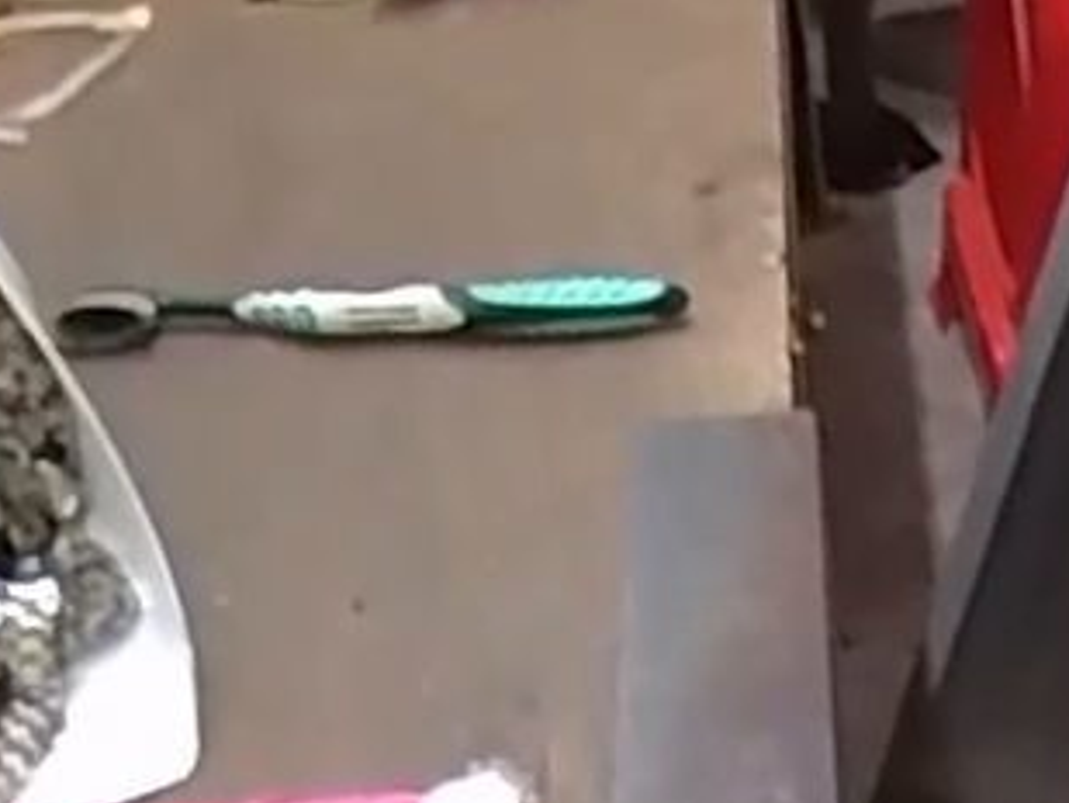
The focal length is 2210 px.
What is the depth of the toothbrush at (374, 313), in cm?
63.1
